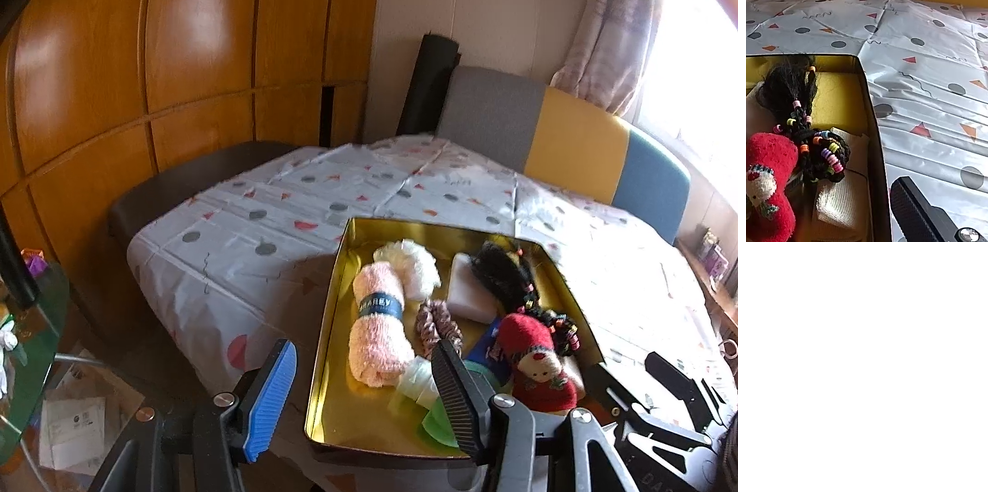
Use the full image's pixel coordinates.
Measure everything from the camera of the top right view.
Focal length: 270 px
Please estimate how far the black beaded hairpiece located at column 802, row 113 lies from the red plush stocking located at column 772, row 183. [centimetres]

8.7

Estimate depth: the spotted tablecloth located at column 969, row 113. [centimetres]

36.5

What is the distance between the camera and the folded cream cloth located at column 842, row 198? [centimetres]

20.0

